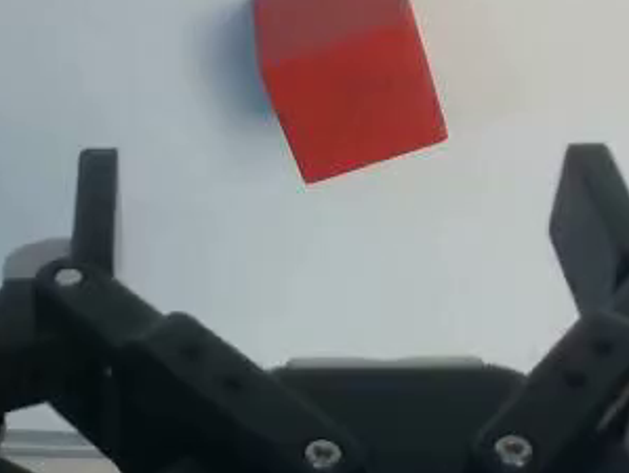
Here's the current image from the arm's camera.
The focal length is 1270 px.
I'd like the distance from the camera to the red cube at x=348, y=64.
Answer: I'd say 40.0 cm.
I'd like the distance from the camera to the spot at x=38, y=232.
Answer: I'd say 50.0 cm.
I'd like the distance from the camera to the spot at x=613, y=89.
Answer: I'd say 48.4 cm.
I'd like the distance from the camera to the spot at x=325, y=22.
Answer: I'd say 41.0 cm.
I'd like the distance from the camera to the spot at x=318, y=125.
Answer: I'd say 41.4 cm.
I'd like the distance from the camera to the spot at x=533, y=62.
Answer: I'd say 47.3 cm.
